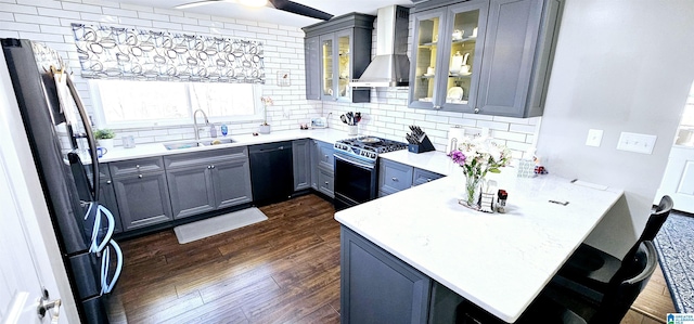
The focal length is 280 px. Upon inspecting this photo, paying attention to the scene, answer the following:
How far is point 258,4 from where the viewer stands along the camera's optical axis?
1.79 m

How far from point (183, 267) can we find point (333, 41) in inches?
117

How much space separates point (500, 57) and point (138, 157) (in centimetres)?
332

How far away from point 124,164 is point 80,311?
5.33 feet

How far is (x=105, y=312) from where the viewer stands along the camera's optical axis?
1.59m

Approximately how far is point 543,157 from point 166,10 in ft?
13.0

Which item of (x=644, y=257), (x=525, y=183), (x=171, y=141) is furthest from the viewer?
(x=171, y=141)

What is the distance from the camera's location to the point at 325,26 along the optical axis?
365cm

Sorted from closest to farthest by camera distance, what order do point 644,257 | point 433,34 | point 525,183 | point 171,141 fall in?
1. point 644,257
2. point 525,183
3. point 433,34
4. point 171,141

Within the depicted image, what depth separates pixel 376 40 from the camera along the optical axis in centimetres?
330

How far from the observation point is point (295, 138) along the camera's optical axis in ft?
12.2

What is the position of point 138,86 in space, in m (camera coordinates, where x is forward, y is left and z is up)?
(3.12, 2.30, 0.84)

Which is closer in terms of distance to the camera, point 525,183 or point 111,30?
point 525,183

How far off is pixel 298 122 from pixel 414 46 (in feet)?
7.26

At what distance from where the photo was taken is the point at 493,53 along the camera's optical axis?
220 cm

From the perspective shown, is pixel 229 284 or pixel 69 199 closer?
pixel 69 199

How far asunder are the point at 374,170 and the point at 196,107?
2.36 m

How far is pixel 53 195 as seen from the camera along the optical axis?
1.22 meters

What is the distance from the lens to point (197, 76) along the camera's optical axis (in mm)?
3328

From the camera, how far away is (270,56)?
3.85 m

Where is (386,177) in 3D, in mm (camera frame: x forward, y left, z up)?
(2828, -396, -152)

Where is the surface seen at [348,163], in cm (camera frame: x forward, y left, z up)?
(321, -2, -1)

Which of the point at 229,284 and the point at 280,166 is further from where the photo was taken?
the point at 280,166
